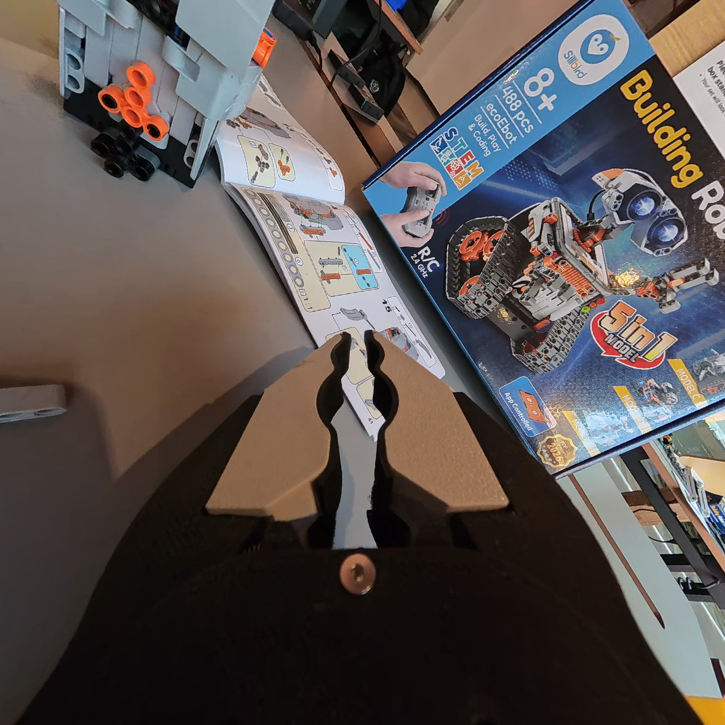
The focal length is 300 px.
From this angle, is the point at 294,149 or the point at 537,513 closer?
the point at 537,513

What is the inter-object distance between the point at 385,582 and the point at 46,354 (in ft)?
0.42

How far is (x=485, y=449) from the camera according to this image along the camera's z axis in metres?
0.08

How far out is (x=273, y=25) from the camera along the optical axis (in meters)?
0.37

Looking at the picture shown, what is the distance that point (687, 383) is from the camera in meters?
0.24

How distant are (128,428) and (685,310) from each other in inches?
14.25

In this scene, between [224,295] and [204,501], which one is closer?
[204,501]

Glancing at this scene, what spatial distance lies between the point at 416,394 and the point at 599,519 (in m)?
0.45

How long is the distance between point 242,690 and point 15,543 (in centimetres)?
8.8

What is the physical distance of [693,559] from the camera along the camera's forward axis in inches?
55.62

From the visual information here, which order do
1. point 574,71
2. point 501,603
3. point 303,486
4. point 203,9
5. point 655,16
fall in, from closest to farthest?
point 501,603, point 303,486, point 203,9, point 574,71, point 655,16

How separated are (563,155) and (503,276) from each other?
100 millimetres

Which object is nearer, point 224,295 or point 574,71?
point 224,295

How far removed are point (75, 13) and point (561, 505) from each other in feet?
0.71

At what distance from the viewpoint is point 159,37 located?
0.389 ft

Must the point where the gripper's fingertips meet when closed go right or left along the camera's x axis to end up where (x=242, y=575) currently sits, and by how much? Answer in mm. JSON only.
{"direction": "left", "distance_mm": 18}

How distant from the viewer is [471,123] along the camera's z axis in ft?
0.82

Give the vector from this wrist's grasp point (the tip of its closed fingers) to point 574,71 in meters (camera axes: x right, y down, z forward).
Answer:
(0.163, -0.207, 0.078)

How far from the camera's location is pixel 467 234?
0.26 m

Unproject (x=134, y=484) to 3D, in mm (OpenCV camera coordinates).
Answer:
(-77, 41, 102)

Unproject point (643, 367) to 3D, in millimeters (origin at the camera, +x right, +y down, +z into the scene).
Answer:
(228, 4, 247)

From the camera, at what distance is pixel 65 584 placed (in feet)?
0.27

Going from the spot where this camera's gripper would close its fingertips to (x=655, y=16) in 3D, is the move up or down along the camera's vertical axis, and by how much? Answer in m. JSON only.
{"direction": "up", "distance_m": 4.954}

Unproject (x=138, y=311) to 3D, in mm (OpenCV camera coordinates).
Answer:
(-94, -21, 127)

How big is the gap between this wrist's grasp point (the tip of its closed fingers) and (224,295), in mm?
74

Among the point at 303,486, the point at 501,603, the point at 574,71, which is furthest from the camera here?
the point at 574,71

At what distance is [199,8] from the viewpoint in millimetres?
103
